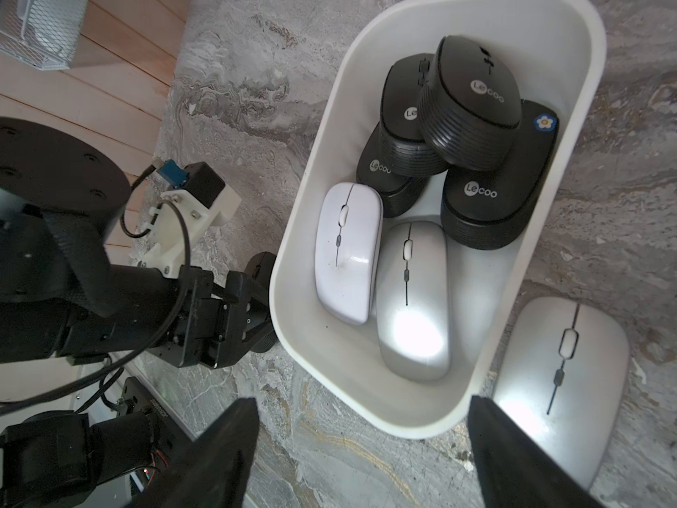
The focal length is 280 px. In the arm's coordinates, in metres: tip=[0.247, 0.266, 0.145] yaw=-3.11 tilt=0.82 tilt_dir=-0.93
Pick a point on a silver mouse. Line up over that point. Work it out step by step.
Silver mouse: at (411, 277)
Going straight down, the gripper lands at: (460, 356)
Gap right in the picture ≈ -0.027 m
Gap up in the picture ≈ 0.052 m
Picture right, in the arm's axes = (cos(yaw), sin(yaw)) = (cos(-3.11), sin(-3.11)) = (-1.000, -0.032)
Picture up, in the arm's axes = (-sin(yaw), cos(yaw)) = (0.032, -1.000)
Move = gap right × picture right + gap up × picture up = -0.027 × (-1.000, -0.032) + 0.052 × (0.032, -1.000) = (0.029, -0.051) m
New position = tip + move = (0.247, 0.266) + (0.029, -0.051) = (0.276, 0.215) m
Distance to move = √(0.029² + (-0.051)²) = 0.059 m
Lined up before moving (within 0.02 m)? 0.059 ≥ 0.02, so no
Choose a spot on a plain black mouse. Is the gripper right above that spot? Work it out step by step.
Plain black mouse: at (405, 149)
Going straight down, the gripper lands at: (460, 356)
Gap right in the picture ≈ -0.017 m
Gap up in the picture ≈ 0.130 m
Picture right, in the arm's axes = (cos(yaw), sin(yaw)) = (cos(-3.11), sin(-3.11)) = (-1.000, -0.032)
Picture up, in the arm's axes = (-sin(yaw), cos(yaw)) = (0.032, -1.000)
Move = gap right × picture right + gap up × picture up = -0.017 × (-1.000, -0.032) + 0.130 × (0.032, -1.000) = (0.021, -0.129) m
New position = tip + move = (0.247, 0.266) + (0.021, -0.129) = (0.268, 0.137) m
Distance to move = √(0.021² + (-0.129)²) = 0.131 m
Lined up (within 0.02 m)? 0.131 ≥ 0.02, so no
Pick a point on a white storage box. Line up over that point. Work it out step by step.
White storage box: at (546, 37)
Going straight down, the gripper lands at: (460, 356)
Gap right in the picture ≈ 0.067 m
Gap up in the picture ≈ 0.173 m
Picture right, in the arm's axes = (cos(yaw), sin(yaw)) = (cos(-3.11), sin(-3.11)) = (-1.000, -0.032)
Picture up, in the arm's axes = (-sin(yaw), cos(yaw)) = (0.032, -1.000)
Move = gap right × picture right + gap up × picture up = 0.067 × (-1.000, -0.032) + 0.173 × (0.032, -1.000) = (-0.061, -0.175) m
New position = tip + move = (0.247, 0.266) + (-0.061, -0.175) = (0.186, 0.091) m
Distance to move = √((-0.061)² + (-0.175)²) = 0.185 m
Lined up before moving (within 0.02 m)? 0.185 ≥ 0.02, so no
